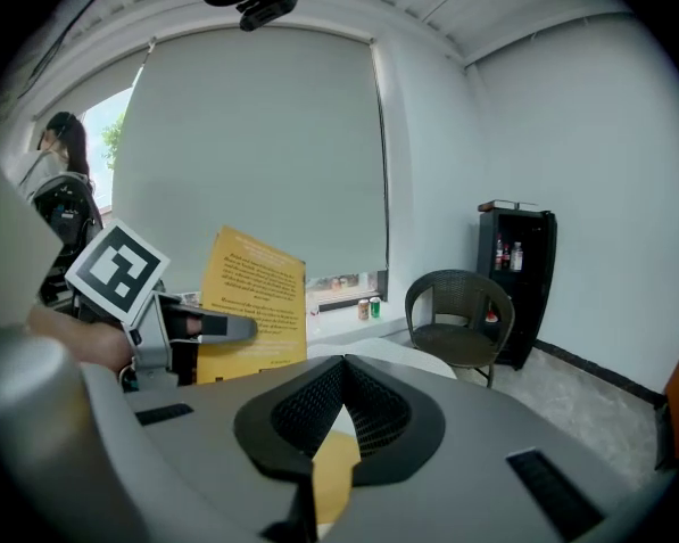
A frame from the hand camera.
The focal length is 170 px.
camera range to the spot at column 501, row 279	0.84 m.
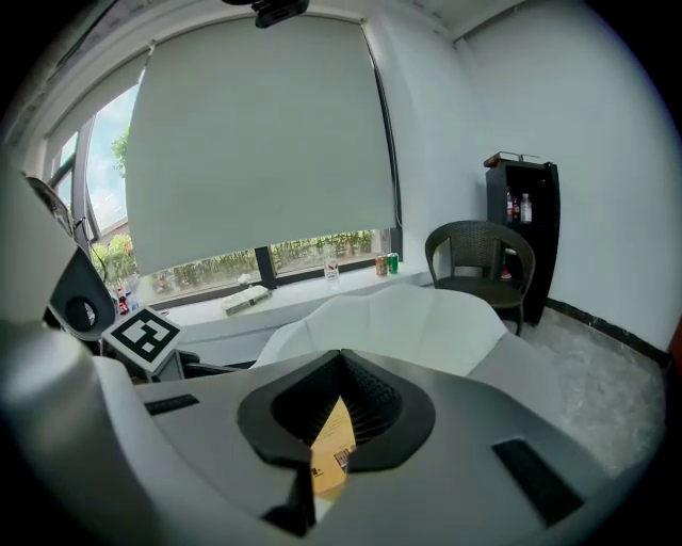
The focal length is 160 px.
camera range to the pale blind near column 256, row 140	0.67 m.
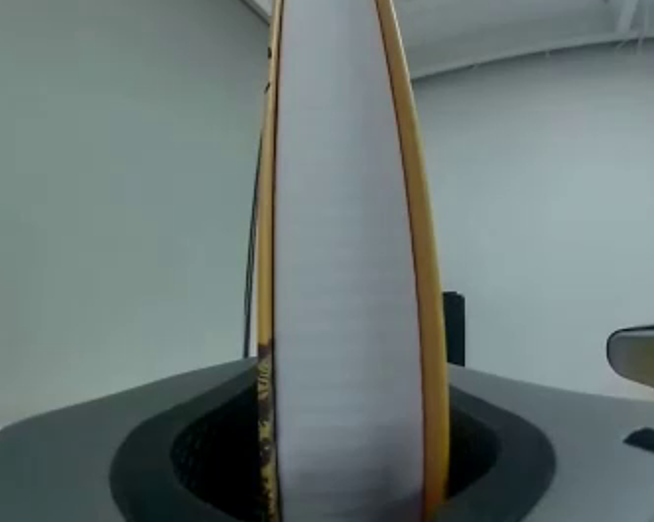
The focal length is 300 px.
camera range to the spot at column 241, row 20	1.19 m.
